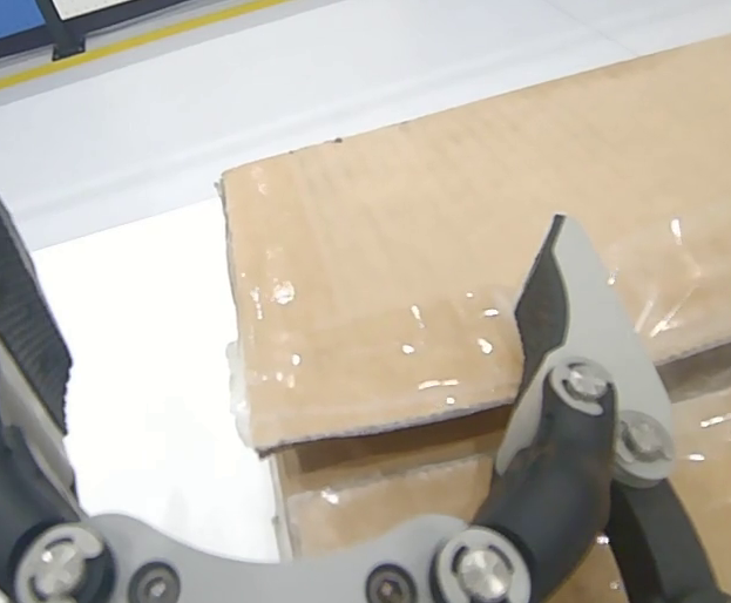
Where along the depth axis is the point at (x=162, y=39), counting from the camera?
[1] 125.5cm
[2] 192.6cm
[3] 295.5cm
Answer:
2
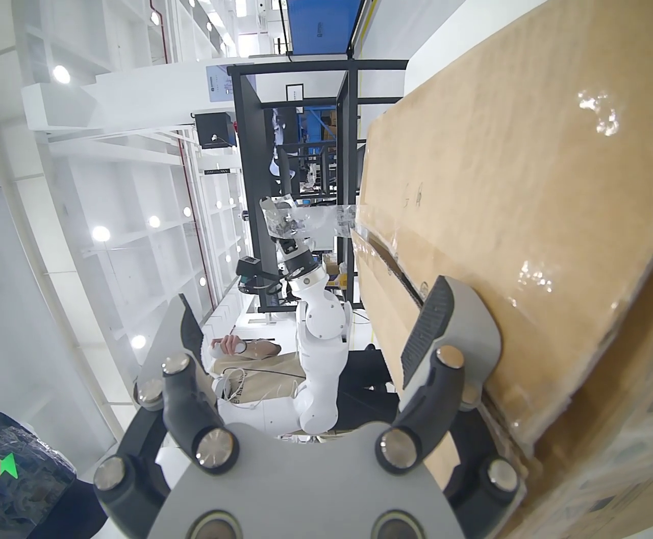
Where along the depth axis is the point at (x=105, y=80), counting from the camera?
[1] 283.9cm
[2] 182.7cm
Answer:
1
